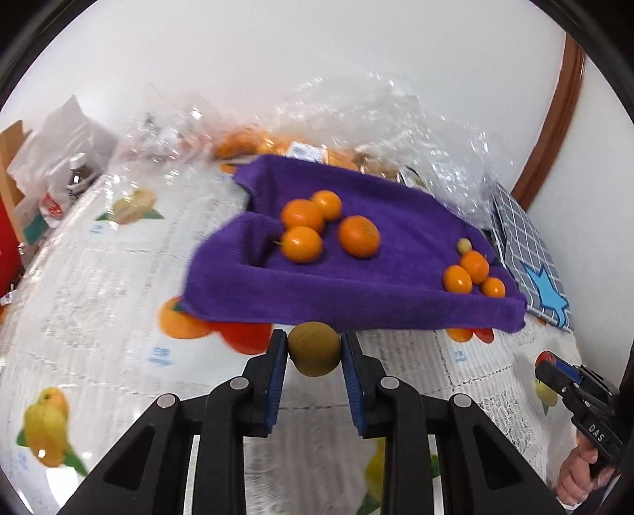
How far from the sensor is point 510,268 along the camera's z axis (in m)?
0.299

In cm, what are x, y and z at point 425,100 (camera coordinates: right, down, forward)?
(23.5, -36.4, 37.1)

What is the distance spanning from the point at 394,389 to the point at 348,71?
0.491 metres

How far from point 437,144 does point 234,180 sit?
1.096ft

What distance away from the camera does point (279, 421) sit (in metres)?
0.125

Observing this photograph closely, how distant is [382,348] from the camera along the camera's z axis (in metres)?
0.181

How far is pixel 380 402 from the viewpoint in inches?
2.86

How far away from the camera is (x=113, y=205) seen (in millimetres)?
187

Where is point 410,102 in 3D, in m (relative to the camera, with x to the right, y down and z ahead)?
(0.192, -0.342, 0.364)

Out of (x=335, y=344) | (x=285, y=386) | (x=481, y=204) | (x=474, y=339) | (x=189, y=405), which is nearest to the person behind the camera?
(x=189, y=405)

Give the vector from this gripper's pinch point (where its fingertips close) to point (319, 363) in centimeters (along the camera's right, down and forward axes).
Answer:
(0.3, 1.0, -1.3)

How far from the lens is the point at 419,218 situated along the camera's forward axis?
0.337 meters

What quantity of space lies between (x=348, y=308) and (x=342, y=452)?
0.099m

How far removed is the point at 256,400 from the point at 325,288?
0.324ft

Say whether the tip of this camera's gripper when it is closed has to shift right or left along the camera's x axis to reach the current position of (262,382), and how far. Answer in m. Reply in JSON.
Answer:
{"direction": "left", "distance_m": 0.017}

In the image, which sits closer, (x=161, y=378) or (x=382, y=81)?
(x=161, y=378)

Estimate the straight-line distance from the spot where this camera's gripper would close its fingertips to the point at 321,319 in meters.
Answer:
0.043

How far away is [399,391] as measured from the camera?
7.1 centimetres

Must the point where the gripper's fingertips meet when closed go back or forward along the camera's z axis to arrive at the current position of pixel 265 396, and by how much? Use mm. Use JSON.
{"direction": "back", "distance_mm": 59}

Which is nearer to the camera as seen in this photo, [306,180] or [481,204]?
[306,180]

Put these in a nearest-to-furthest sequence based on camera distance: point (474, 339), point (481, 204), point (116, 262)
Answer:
point (116, 262) → point (474, 339) → point (481, 204)

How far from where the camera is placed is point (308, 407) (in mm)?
136

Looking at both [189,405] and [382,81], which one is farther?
[382,81]

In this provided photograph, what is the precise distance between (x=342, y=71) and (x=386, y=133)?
0.149 metres

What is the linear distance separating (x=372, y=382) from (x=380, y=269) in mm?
168

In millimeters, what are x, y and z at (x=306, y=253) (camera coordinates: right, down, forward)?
(-5, -18, 199)

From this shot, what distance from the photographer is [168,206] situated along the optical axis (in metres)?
0.228
